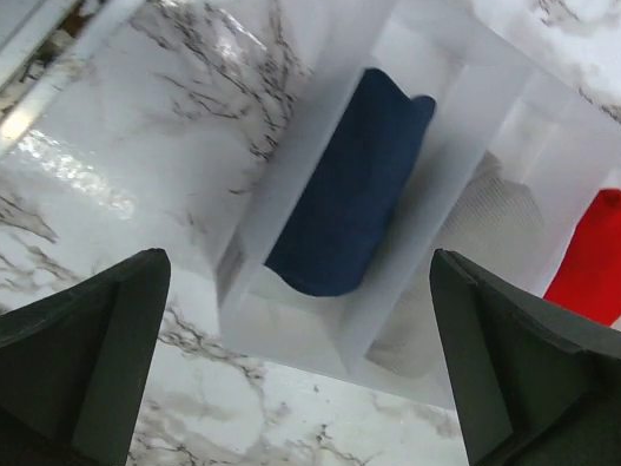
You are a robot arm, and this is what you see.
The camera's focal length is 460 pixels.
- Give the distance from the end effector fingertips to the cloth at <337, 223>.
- 6.3 centimeters.
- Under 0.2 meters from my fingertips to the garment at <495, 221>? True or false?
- True.
